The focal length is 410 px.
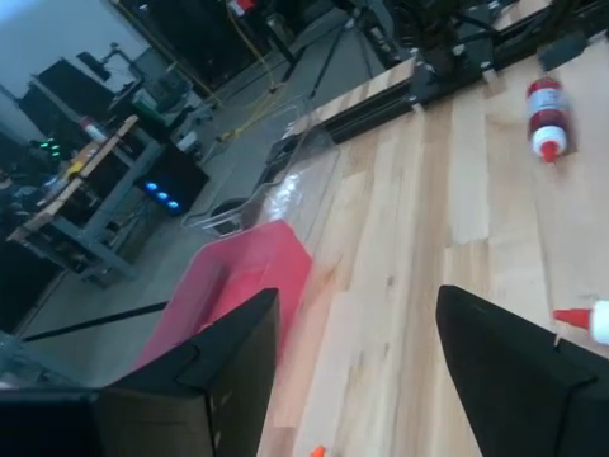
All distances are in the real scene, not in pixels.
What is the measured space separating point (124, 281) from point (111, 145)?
115.7 cm

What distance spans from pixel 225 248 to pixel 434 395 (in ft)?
1.221

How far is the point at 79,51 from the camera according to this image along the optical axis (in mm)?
4403

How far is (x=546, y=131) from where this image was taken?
38.1cm

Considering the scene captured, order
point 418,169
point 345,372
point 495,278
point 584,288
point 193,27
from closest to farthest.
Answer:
point 584,288 < point 495,278 < point 345,372 < point 418,169 < point 193,27

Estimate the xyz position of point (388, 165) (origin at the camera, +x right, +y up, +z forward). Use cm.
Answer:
(12.0, 8.9, 57.9)

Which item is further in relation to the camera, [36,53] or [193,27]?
[193,27]

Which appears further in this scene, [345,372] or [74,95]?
[74,95]

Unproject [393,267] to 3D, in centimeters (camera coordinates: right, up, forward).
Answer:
(9.7, -4.2, 43.8)

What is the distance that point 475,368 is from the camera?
0.274ft

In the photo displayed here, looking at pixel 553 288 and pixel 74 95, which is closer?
pixel 553 288

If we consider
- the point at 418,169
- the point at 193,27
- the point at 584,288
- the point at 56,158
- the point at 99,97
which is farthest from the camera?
the point at 193,27

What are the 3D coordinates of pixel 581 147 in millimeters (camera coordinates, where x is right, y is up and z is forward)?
(267, 78, 380)

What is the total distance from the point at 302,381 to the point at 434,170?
0.293 meters

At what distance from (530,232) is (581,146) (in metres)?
0.109

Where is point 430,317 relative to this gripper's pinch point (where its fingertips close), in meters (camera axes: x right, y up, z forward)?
(0.098, -0.061, 0.256)

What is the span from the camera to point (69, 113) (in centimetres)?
392.2

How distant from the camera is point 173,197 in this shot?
147.57 inches

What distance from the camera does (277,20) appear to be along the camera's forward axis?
470.5 cm

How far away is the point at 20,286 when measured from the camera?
386.6 centimetres

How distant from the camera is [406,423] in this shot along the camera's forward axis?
0.315 metres

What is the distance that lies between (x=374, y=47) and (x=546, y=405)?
8.588 feet

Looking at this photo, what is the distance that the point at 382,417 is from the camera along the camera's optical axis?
332 mm

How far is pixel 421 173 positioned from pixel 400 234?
0.102 metres

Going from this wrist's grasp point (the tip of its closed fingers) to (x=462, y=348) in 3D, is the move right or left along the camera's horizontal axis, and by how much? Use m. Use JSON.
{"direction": "right", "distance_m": 0.019}

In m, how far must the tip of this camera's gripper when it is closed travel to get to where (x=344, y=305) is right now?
0.346

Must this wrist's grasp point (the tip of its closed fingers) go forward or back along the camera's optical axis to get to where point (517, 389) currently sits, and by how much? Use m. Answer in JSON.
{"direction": "back", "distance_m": 0.040}
